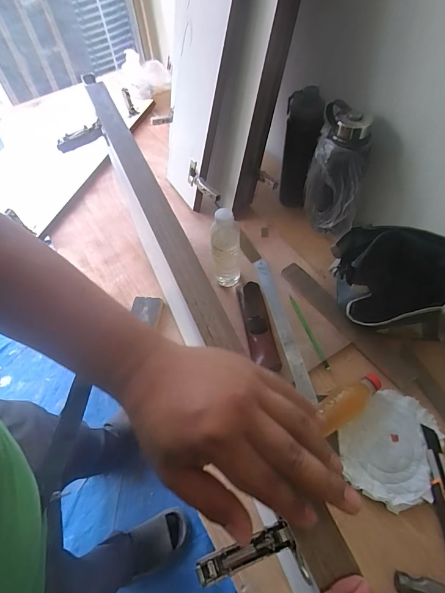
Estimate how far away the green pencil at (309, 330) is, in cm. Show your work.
Edges: (289, 296), (328, 369)
Real size across the view ≈ 15.9 cm
Apparent size = √((328 − 289)² + (369 − 296)²) = 83 px
Focal length ≈ 350 px
Distance = focal length × real size / apparent size = 350 × 15.9 / 83 = 67.0 cm
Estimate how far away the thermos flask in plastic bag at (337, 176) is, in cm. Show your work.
Edges: (349, 106), (319, 232)
Real size across the view ≈ 26.6 cm
Apparent size = √((349 − 319)² + (232 − 106)²) = 130 px
Distance = focal length × real size / apparent size = 350 × 26.6 / 130 = 71.6 cm
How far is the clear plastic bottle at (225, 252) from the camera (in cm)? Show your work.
Edges: (224, 207), (226, 287)
Real size across the view ≈ 15.5 cm
Apparent size = √((226 − 224)² + (287 − 207)²) = 80 px
Distance = focal length × real size / apparent size = 350 × 15.5 / 80 = 67.8 cm
